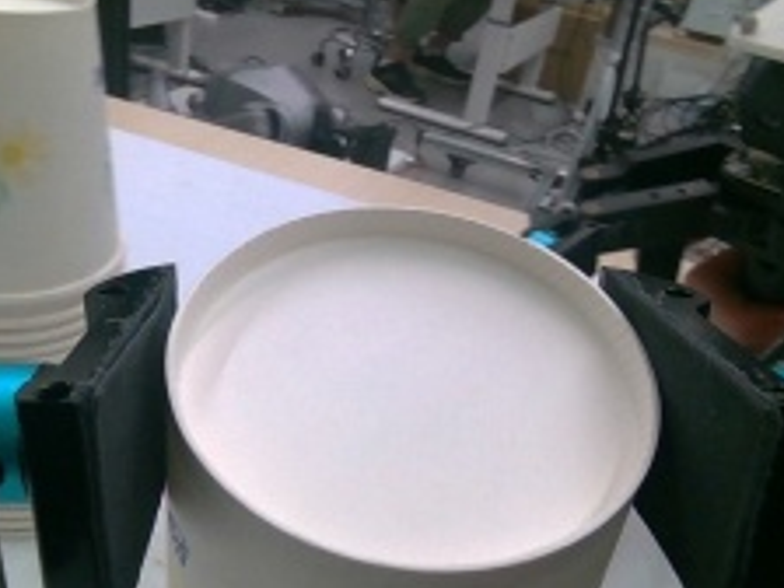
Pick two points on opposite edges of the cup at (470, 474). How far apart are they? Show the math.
Actual size ≈ 5.2 cm
Endpoints: (170, 468), (643, 478)
Size in the image = √((643 − 170)² + (478 − 468)²) = 473 px
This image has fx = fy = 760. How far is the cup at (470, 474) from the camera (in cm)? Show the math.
Depth = focal length × actual size / size in the image = 760 × 5.2 / 473 = 8.4 cm
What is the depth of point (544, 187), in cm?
214.4
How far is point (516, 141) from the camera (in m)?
2.70
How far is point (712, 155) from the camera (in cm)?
27.8
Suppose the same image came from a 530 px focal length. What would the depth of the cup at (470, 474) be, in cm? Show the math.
Depth = focal length × actual size / size in the image = 530 × 5.2 / 473 = 5.8 cm
